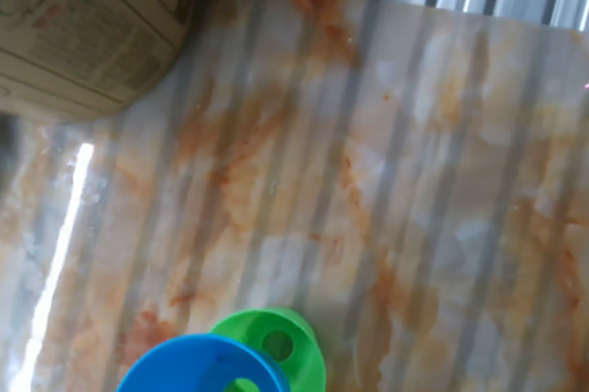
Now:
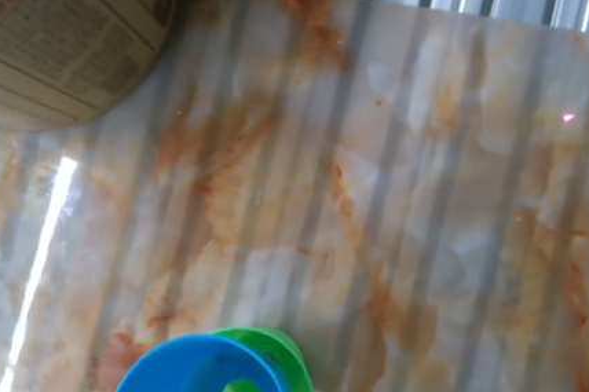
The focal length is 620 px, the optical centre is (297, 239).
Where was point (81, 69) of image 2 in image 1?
[110, 69]
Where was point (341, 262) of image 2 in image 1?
[350, 247]
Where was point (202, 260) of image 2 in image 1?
[220, 245]
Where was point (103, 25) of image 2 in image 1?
[131, 29]
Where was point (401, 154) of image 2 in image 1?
[406, 147]
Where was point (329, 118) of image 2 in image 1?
[339, 112]
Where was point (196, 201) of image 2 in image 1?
[214, 190]
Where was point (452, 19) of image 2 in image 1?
[456, 19]
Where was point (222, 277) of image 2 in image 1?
[238, 261]
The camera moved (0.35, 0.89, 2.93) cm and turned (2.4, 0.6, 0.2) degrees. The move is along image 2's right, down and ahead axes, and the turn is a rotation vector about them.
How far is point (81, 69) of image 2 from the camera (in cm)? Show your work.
Same point in image 1: (110, 69)
Lens distortion: small
Corrected for the turn = (110, 69) rotated by (-2.4, -0.6, -0.2) degrees = (104, 97)
Parallax in y = 97 - 69 = 28 px
Pixels from centre = 97 - 239 = -142 px
Depth = (focal length · move down - pixels from centre · move ahead) / parallax = (620 · 0.89 - (-142) · 2.93) / 28 = (551.8 - (-416.06)) / 28 = 967.86 / 28 = 34.6 cm
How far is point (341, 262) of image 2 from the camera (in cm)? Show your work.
Same point in image 1: (350, 247)
Lens distortion: small
Corrected for the turn = (350, 247) rotated by (-2.4, -0.6, -0.2) degrees = (344, 273)
Parallax in y = 273 - 262 = 11 px
Pixels from centre = 273 - 239 = 34 px
Depth = (focal length · move down - pixels from centre · move ahead) / parallax = (620 · 0.89 - 34 · 2.93) / 11 = (551.8 - 99.62) / 11 = 452.18 / 11 = 41.1 cm
